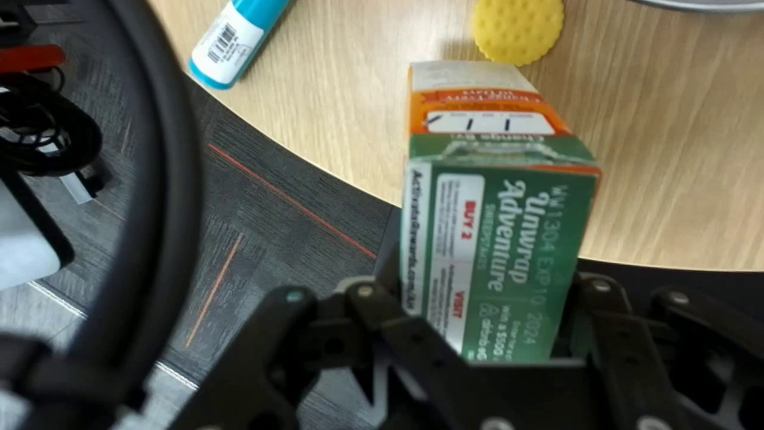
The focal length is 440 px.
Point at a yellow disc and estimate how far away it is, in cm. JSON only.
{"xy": [515, 24], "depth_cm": 23.8}
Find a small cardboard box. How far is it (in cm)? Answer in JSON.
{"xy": [502, 172], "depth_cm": 10.6}
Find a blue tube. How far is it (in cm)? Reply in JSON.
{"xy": [229, 43], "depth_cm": 25.6}
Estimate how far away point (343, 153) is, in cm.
29.9
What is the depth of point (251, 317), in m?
0.110
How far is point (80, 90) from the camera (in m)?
1.203
